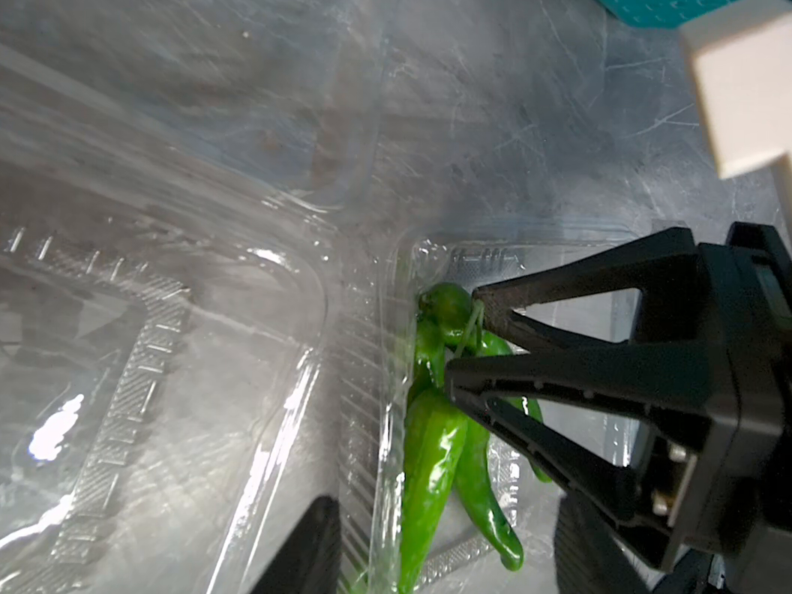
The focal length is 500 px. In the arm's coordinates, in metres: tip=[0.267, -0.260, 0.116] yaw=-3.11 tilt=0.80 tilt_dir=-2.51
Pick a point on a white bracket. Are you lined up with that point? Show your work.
White bracket: at (762, 89)
Spot straight below the gripper: (262, 384)
Offset right in the picture ≈ 0.057 m
Offset up in the picture ≈ 0.078 m
Picture right, in the arm's axes = (cos(yaw), sin(yaw)) = (cos(-3.11), sin(-3.11)) = (-1.000, -0.032)
Picture up, in the arm's axes = (-sin(yaw), cos(yaw)) = (0.032, -1.000)
Move = offset right × picture right + offset up × picture up = 0.057 × (-1.000, -0.032) + 0.078 × (0.032, -1.000) = (-0.055, -0.080) m
Goal = tip + move = (0.267, -0.260) + (-0.055, -0.080) = (0.212, -0.340) m
Distance to move = √((-0.055)² + (-0.080)²) = 0.097 m
Lined up (within 0.02 m)? 0.097 ≥ 0.02, so no
